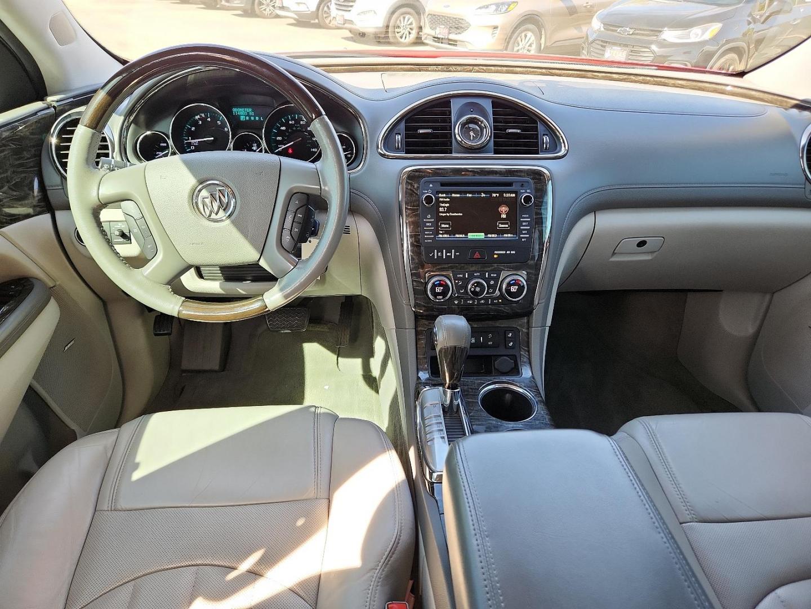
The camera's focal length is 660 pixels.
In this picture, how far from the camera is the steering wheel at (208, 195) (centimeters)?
87.1 centimeters.
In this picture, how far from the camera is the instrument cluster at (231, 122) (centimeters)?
104.1 centimeters.
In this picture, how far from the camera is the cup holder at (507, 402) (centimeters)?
104.9 centimeters.
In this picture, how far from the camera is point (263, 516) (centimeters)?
77.5 centimeters.
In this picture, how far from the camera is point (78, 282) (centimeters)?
115.9 centimeters.
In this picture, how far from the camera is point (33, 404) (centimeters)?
104.4 centimeters.
